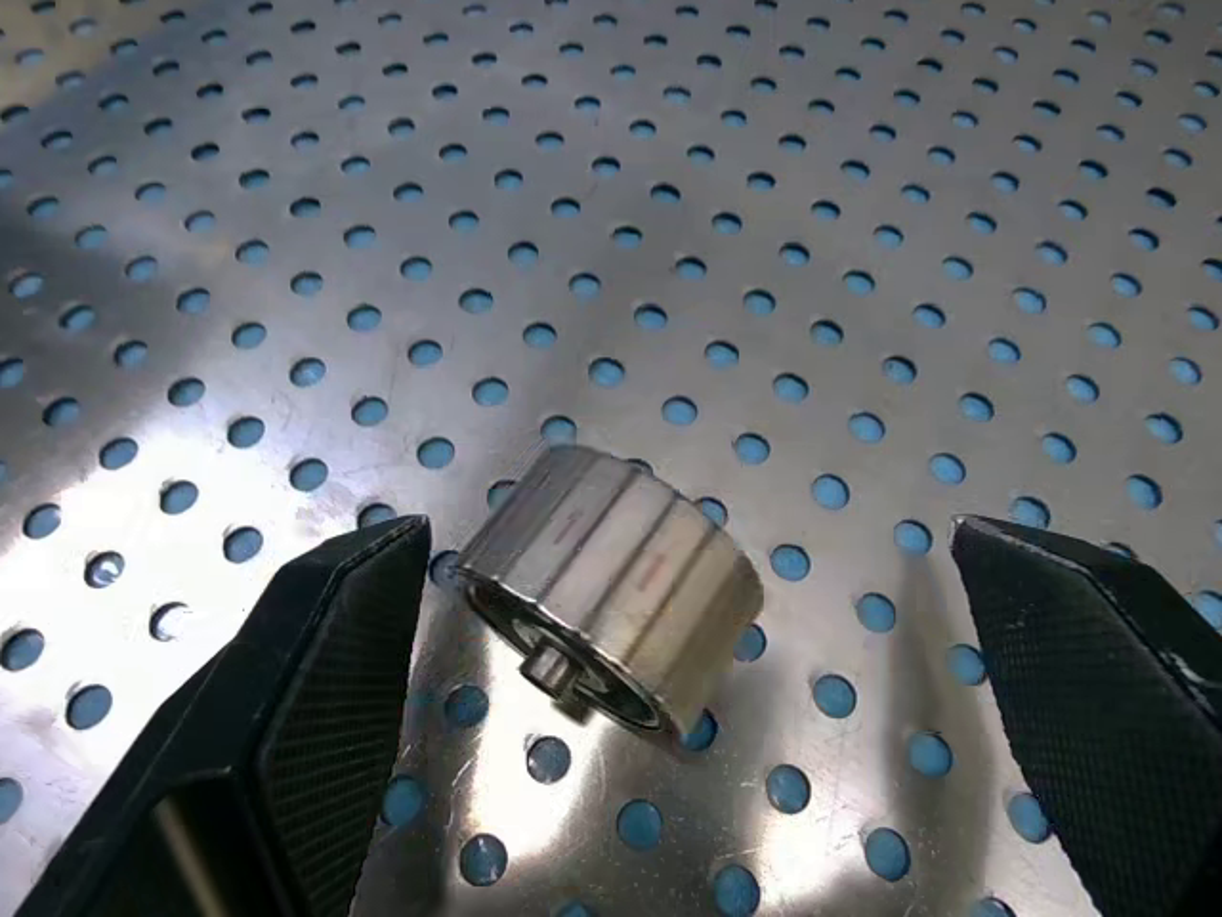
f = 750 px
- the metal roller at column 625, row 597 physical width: 3.5 cm.
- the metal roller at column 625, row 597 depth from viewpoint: 8.7 cm.
